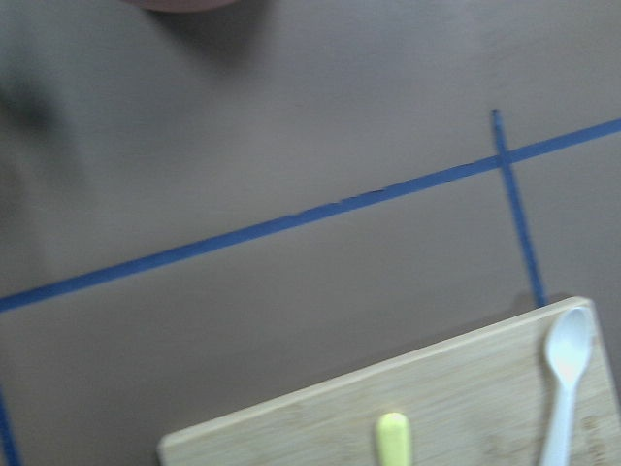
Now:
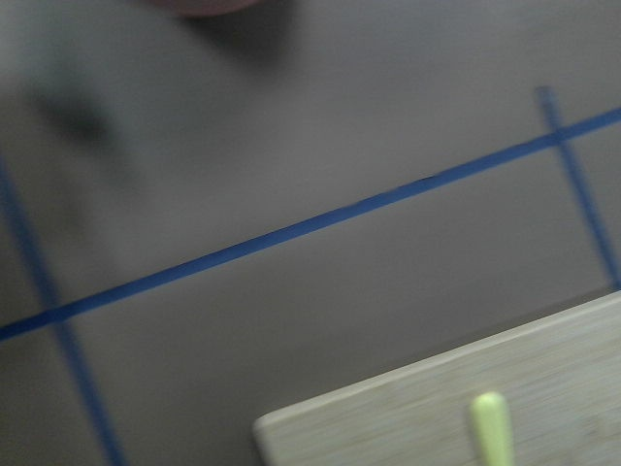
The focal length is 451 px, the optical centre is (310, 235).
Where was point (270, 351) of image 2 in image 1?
[178, 368]
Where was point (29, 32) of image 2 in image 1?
out of view
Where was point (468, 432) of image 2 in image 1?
[373, 451]
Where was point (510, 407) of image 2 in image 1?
[415, 426]
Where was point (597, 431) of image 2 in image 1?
[496, 449]
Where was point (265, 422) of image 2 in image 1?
[169, 442]
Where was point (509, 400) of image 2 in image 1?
[414, 419]
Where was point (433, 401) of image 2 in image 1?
[340, 420]
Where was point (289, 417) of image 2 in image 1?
[194, 437]
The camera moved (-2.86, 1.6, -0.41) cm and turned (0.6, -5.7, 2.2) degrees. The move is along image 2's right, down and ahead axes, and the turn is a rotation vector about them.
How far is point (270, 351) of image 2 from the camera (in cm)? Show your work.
In image 1: (178, 368)
Lens distortion: small
Corrected for the turn = (178, 368) rotated by (-0.6, 5.7, -2.2) degrees = (230, 374)
Disparity in x = 230 − 270 = -40 px
Pixels from centre = 230 − 310 = -80 px
Depth = (focal length × move right − pixels from centre × move ahead) ÷ disparity = (451 × (-2.86) − (-80) × (-0.41)) ÷ (-40) = (-1289.86 − 32.8) ÷ (-40) = -1322.66 ÷ (-40) = 33.1 cm
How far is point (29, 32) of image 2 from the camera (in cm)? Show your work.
In image 1: out of view, so can't triangulate
Estimated depth ≈ 33.8 cm
